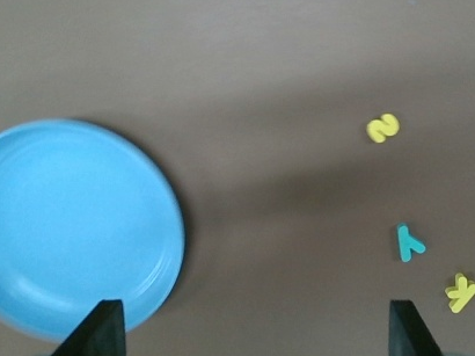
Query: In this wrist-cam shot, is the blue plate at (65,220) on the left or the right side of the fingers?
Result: Left, I think.
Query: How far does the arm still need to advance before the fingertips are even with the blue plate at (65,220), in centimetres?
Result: I'd say 22.5 centimetres.
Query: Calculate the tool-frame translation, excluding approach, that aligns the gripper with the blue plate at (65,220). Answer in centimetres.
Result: Move 18.4 centimetres to the left and 2.9 centimetres down.
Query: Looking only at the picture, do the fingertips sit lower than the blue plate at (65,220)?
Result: Yes.
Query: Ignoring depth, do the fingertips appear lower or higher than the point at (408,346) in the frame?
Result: The fingertips are higher in the frame.
